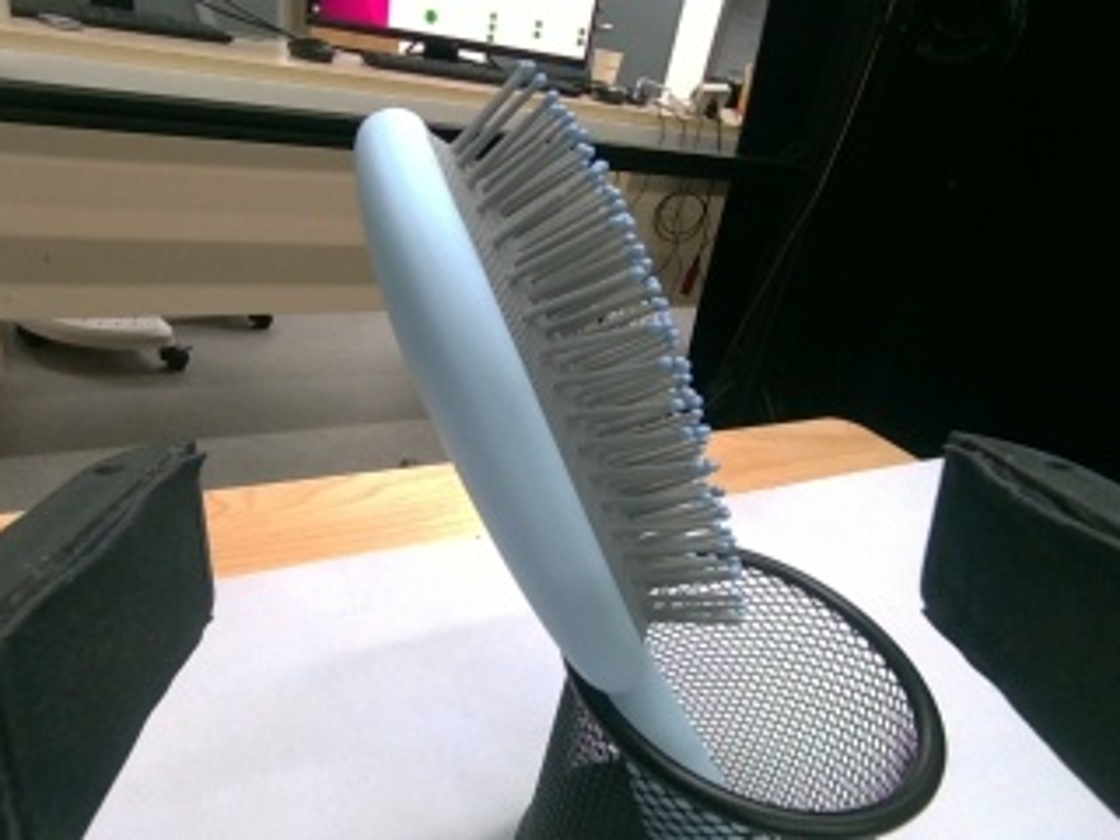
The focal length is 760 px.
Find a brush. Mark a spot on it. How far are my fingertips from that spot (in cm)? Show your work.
Where the fingertips would meet: at (552, 470), depth: about 11.4 cm
Brush: at (530, 309), depth: about 11.2 cm
Forward = object depth - fingertip depth = 11.2 - 11.4 = -0.2 cm
Right of the fingertips: about -0.3 cm
Down from the fingertips: about -2.4 cm
Straight-line distance = sqrt(forward^2 + right^2 + down^2) = sqrt((-0.2)^2 + (-0.3)^2 + (-2.4)^2) = 2.4 cm
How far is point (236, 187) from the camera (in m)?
1.230
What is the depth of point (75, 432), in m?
1.486
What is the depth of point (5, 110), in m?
0.795
